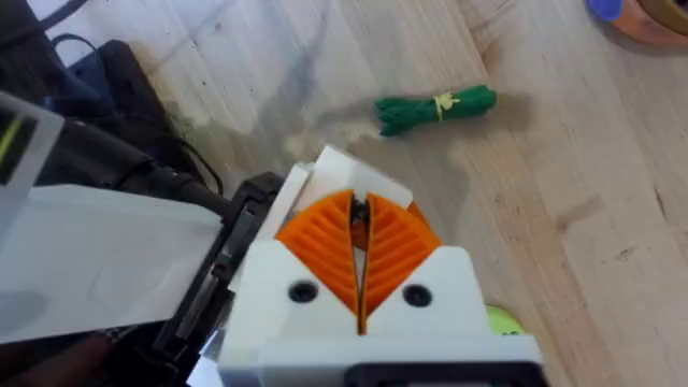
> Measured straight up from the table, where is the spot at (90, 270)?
Approx. 253 mm
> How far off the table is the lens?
Approx. 373 mm
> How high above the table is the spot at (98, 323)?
Approx. 247 mm
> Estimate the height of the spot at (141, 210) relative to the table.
Approx. 237 mm
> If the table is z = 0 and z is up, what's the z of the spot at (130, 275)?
Approx. 238 mm
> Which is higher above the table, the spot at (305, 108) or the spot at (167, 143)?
The spot at (167, 143)
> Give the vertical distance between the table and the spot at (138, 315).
Approx. 231 mm
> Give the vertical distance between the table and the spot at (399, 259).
Approx. 267 mm
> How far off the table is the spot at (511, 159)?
Approx. 0 mm
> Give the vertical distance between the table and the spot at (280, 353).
Approx. 308 mm
